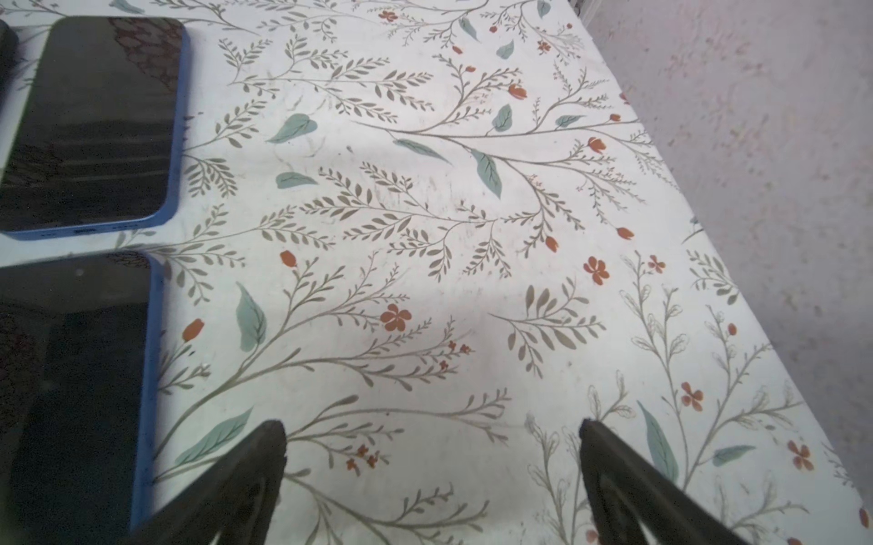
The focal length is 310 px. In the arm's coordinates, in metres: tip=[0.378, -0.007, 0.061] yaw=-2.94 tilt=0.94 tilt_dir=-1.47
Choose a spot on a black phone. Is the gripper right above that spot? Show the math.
Black phone: pixel (95, 156)
Spot straight below the gripper: (415, 434)
Error right in the picture: about -0.171 m
Error up in the picture: about 0.123 m
Picture right, in the arm's axes = (cos(yaw), sin(yaw)) = (cos(-2.94), sin(-2.94)) = (-0.980, -0.200)
Picture up, in the arm's axes = (-sin(yaw), cos(yaw)) = (0.200, -0.980)
Move = error right * picture right + error up * picture up = -0.171 * (-0.980, -0.200) + 0.123 * (0.200, -0.980) = (0.192, -0.086) m
Goal = tip + move = (0.378, -0.007) + (0.192, -0.086) = (0.570, -0.093) m
Length of the move = sqrt(0.192^2 + (-0.086)^2) = 0.210 m
Lined up (within 0.02 m)? 0.210 >= 0.02, so no
